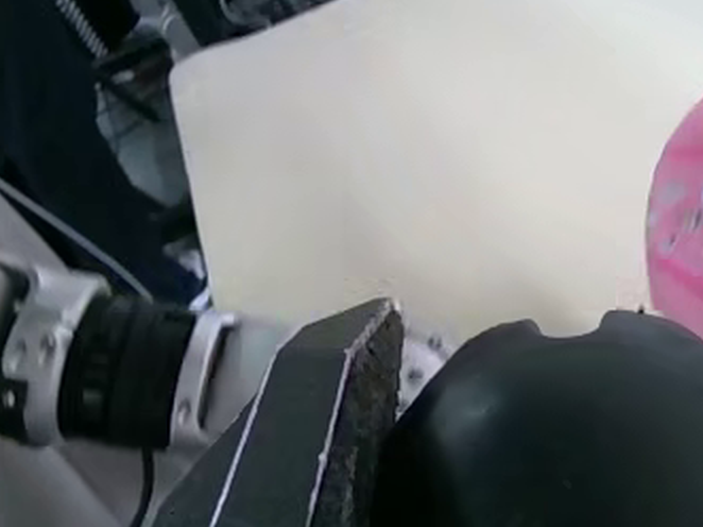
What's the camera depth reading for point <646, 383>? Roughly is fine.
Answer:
Point <646, 383> sits about 74 millimetres away.
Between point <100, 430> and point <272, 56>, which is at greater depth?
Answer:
It would be point <272, 56>.
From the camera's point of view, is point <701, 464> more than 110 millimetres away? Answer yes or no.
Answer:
no
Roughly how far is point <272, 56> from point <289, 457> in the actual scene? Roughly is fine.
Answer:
Approximately 735 millimetres.
